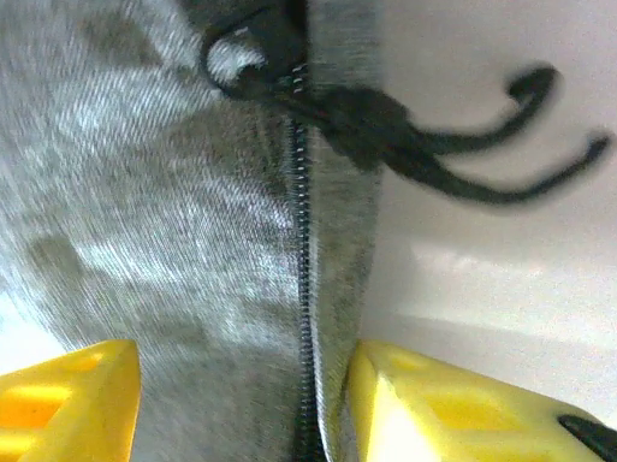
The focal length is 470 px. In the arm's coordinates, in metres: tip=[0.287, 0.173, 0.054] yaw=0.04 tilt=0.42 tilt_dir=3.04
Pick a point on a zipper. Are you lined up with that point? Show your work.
Zipper: pixel (301, 267)
Spot straight below the gripper: (280, 304)
Offset right in the image: about 0.004 m
Offset up in the image: about 0.011 m
Image right, in the arm's axes = (cos(yaw), sin(yaw)) = (cos(0.04), sin(0.04)) = (0.999, 0.040)
Image up, in the arm's axes = (-sin(yaw), cos(yaw)) = (-0.040, 0.999)
Move = offset right * image right + offset up * image up = 0.004 * (0.999, 0.040) + 0.011 * (-0.040, 0.999) = (0.004, 0.011) m
New position = tip + move = (0.287, 0.173) + (0.004, 0.011) = (0.291, 0.184) m
Distance to move = sqrt(0.004^2 + 0.011^2) = 0.012 m
Lined up (within 0.02 m)? 0.012 < 0.02, so yes
